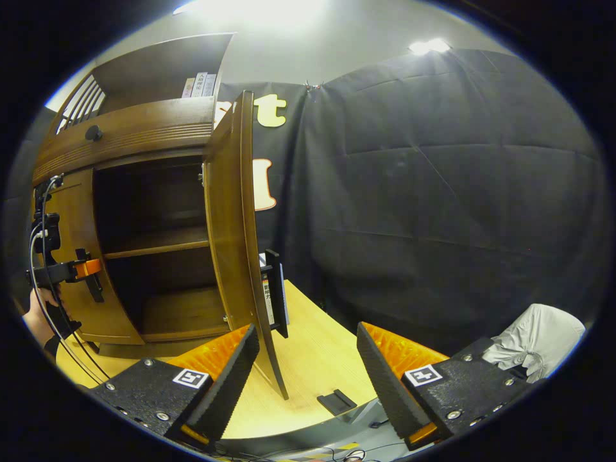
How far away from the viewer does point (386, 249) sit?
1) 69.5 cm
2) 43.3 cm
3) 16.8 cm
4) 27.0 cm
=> 1
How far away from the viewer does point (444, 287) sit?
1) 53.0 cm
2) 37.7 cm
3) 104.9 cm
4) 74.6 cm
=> 1
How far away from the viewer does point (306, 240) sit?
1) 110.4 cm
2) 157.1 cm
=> 1
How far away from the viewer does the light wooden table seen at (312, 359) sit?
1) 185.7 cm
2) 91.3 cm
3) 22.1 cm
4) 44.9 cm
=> 4
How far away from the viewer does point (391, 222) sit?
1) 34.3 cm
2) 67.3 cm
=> 2
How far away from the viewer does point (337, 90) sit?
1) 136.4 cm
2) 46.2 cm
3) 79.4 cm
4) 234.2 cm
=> 3
